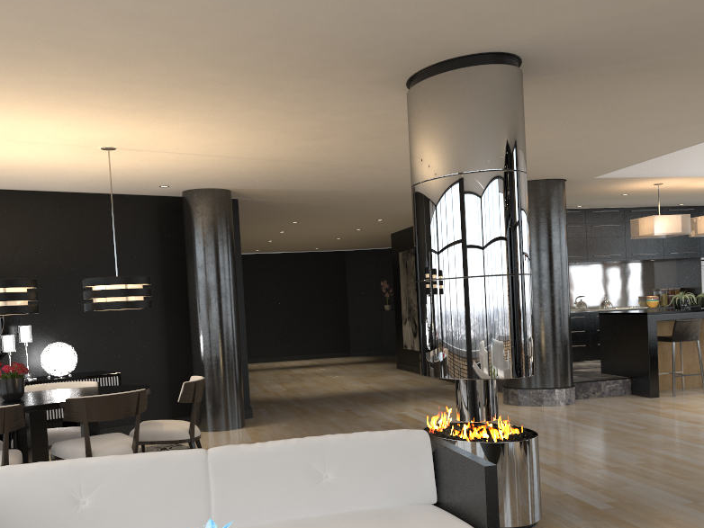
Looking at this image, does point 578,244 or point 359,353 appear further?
point 359,353

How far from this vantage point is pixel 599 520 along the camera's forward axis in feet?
15.0

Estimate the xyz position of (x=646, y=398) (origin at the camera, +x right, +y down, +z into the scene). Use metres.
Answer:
(3.65, 1.66, 9.59)

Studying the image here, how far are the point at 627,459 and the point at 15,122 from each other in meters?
5.22

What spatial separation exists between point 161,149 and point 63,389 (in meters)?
2.19

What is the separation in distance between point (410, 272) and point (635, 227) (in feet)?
16.7

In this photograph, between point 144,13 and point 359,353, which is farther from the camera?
point 359,353

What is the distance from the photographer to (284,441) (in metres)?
3.34

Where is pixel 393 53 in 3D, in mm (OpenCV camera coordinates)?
(234, -1157, 4508)

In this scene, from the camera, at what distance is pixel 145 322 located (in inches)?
363

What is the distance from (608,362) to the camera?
1060cm

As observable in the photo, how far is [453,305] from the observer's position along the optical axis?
4616 millimetres

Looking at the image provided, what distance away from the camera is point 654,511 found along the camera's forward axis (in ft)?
15.4

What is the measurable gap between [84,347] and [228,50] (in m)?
5.41

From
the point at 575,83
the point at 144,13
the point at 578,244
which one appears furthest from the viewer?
the point at 578,244

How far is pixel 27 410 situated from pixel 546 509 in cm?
362

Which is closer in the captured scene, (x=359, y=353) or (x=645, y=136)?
(x=645, y=136)

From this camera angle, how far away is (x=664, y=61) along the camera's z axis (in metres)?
4.87

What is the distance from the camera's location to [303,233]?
49.8 feet

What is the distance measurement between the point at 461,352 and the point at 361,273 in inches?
626

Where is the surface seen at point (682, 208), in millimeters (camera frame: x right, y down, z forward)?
(5610, -948, 13380)

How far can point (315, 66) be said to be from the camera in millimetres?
4686

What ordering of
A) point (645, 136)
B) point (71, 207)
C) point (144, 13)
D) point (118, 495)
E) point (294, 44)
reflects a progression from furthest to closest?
point (71, 207) → point (645, 136) → point (294, 44) → point (144, 13) → point (118, 495)
